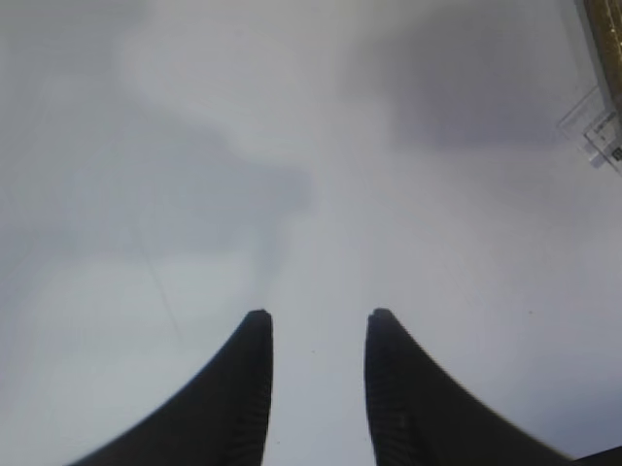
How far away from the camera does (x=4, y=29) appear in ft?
0.748

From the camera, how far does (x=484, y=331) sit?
243mm

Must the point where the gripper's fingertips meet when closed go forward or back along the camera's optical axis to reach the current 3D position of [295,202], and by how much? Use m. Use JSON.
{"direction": "forward", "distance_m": 0.116}

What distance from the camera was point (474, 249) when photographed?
0.784 feet

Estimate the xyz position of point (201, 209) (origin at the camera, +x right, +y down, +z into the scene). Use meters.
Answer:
(-0.054, -0.004, 0.237)

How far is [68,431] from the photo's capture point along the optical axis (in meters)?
0.250

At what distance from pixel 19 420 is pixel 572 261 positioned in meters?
0.293

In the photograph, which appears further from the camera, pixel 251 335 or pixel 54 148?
pixel 54 148

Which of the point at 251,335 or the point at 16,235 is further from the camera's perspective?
the point at 16,235

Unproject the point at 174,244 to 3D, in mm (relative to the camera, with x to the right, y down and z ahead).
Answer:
(-68, 14, 239)

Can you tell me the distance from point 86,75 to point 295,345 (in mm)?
167

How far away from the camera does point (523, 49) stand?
229 mm

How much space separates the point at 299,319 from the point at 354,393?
0.048 meters

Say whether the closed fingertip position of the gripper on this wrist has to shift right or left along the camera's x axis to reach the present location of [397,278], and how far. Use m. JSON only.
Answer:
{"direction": "right", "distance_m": 0.041}

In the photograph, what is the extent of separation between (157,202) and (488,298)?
0.172 m

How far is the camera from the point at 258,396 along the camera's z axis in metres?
0.096

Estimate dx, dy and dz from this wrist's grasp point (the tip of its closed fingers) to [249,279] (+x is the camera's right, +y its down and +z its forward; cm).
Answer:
(-3.3, 0.0, 12.0)

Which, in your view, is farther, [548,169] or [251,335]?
[548,169]

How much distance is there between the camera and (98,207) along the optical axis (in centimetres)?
23.7

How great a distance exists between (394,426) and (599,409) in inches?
8.56

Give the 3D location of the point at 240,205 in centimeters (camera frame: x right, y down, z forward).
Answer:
(-3.5, -0.6, 23.7)

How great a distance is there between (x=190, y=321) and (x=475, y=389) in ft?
0.492

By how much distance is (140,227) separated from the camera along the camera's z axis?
0.781ft

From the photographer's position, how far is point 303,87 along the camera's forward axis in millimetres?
231

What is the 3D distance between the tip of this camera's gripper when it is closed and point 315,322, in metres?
0.125
